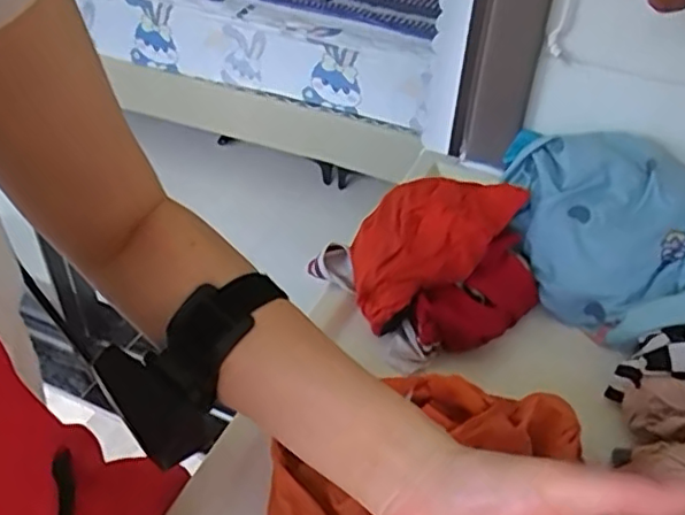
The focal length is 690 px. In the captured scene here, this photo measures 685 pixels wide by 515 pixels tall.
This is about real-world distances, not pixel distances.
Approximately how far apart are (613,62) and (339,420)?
22.96 inches

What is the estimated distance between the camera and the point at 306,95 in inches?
95.31

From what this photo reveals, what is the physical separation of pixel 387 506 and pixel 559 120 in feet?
2.069

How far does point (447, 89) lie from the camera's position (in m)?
1.208

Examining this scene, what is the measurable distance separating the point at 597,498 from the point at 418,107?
2.005m

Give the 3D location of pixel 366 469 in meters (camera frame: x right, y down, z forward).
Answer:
(0.011, 0.100, 0.323)

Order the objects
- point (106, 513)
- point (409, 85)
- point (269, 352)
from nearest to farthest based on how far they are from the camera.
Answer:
1. point (269, 352)
2. point (106, 513)
3. point (409, 85)

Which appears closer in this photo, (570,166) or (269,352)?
(269,352)

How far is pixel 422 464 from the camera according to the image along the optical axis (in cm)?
30.6

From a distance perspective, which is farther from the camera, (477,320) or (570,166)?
(570,166)

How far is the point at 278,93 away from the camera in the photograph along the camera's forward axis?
2.454 metres

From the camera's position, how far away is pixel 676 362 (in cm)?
51.8

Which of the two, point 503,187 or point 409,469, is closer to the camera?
point 409,469

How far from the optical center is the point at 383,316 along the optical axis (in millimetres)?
568

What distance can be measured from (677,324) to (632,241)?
0.083m

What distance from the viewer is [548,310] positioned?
610 mm

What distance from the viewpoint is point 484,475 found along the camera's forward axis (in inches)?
11.41

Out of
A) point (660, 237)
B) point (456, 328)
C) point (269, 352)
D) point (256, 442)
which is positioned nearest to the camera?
point (269, 352)

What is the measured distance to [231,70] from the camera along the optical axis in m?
2.478

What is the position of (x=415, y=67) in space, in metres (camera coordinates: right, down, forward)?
(0.228, -0.594, 2.146)

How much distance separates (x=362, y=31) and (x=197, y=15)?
1.974 ft

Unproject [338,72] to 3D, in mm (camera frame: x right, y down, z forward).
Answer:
(-14, -620, 2311)

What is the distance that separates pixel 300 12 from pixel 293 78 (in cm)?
23.4
